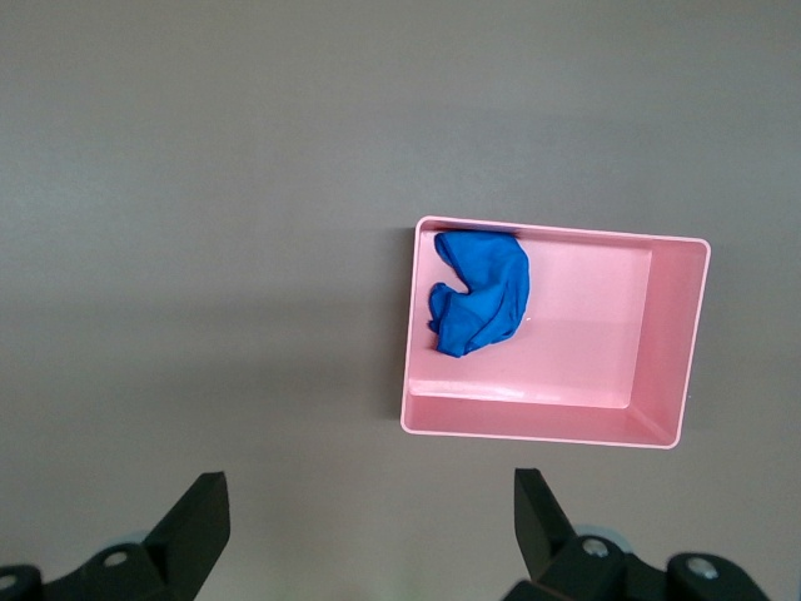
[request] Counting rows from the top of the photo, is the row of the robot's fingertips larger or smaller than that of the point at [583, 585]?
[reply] Smaller
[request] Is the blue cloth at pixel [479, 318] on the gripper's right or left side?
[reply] Right
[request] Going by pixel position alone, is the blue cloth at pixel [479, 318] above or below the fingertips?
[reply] Above
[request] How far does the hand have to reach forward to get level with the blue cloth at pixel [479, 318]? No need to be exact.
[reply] ~42 centimeters
